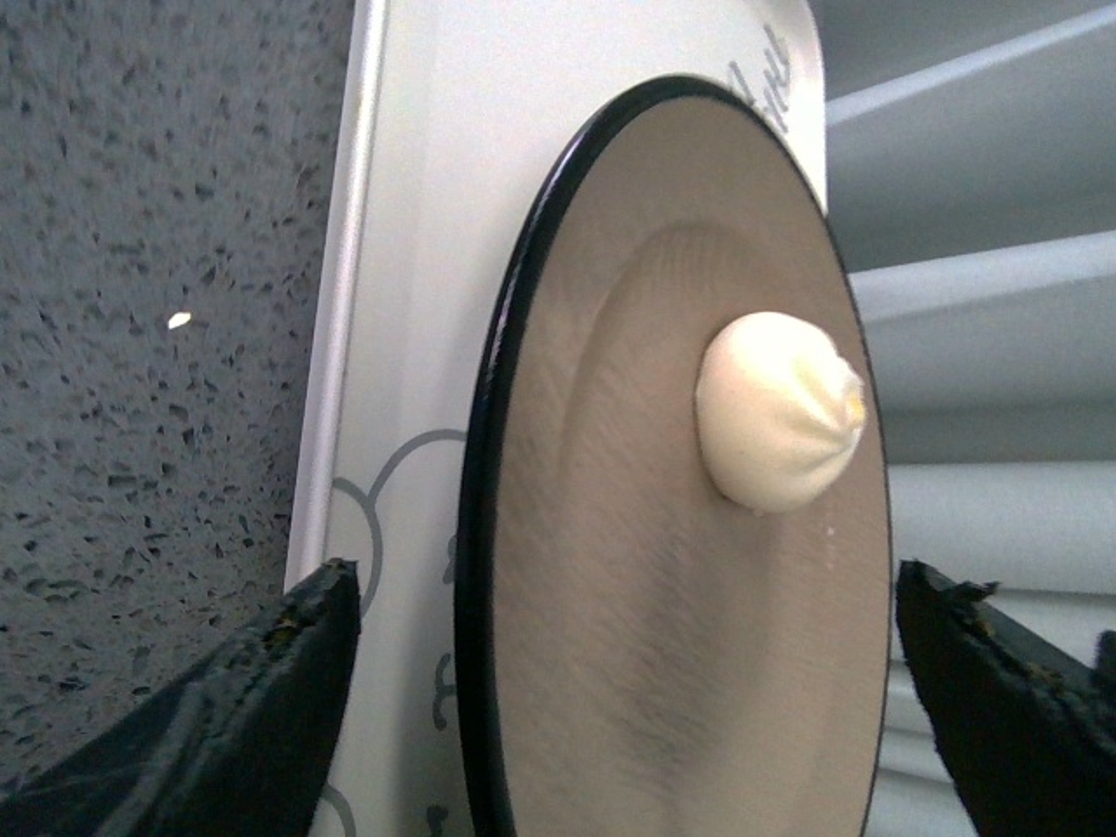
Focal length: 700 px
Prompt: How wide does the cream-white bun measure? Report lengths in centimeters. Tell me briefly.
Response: In reality, the cream-white bun is 4.5 cm wide.

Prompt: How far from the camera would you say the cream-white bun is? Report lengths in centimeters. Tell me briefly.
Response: Relative to the camera, the cream-white bun sits at a depth of 18.2 cm.

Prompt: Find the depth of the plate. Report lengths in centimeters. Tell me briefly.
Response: Relative to the camera, the plate sits at a depth of 18.3 cm.

